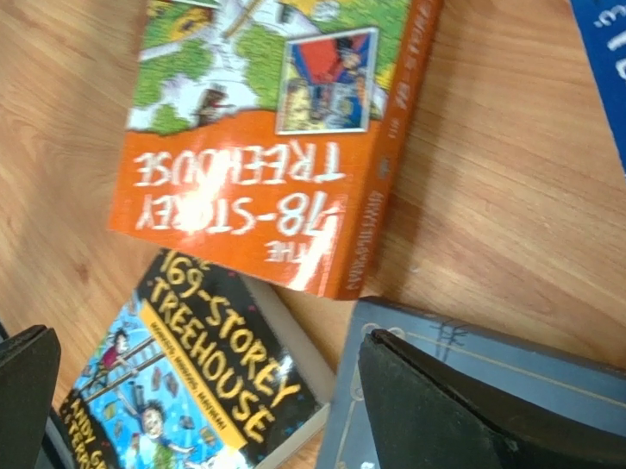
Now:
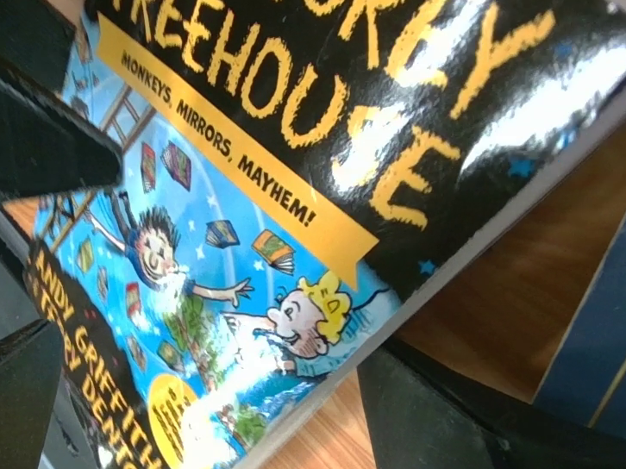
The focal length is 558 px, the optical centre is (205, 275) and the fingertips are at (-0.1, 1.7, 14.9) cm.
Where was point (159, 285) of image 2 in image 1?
[152, 438]
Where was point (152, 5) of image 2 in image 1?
[171, 310]
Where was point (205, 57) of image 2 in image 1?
[191, 344]
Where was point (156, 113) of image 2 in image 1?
[165, 356]
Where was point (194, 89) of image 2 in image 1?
[185, 354]
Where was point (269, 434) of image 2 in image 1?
out of view
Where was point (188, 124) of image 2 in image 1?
[179, 368]
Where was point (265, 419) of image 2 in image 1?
out of view
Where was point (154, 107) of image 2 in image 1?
[164, 353]
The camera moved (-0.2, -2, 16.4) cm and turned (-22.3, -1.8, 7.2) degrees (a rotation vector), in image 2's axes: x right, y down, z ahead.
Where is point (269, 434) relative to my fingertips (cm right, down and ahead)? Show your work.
Match in image 1: out of view, so can't triangulate
Depth by eye ≈ 13.5 cm
Right of the camera = (x - centre x) * depth / focal length = (269 - 205) * 13.5 / 558 = 1.5 cm
Down from the camera = (y - centre y) * depth / focal length = (434 - 275) * 13.5 / 558 = 3.8 cm
From the fingertips = (right, down, depth) - fingertips = (1.5, 3.8, 13.5) - (-0.1, 1.7, 14.9) = (1.6, 2.1, -1.4) cm
Is that point where the fingertips would close? maybe
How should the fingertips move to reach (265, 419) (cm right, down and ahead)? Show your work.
Match in image 1: out of view, so can't triangulate
Depth by eye ≈ 13.5 cm
Right of the camera = (x - centre x) * depth / focal length = (265 - 205) * 13.5 / 558 = 1.5 cm
Down from the camera = (y - centre y) * depth / focal length = (419 - 275) * 13.5 / 558 = 3.5 cm
From the fingertips = (right, down, depth) - fingertips = (1.5, 3.5, 13.5) - (-0.1, 1.7, 14.9) = (1.6, 1.8, -1.4) cm
Is that point where the fingertips would close? yes
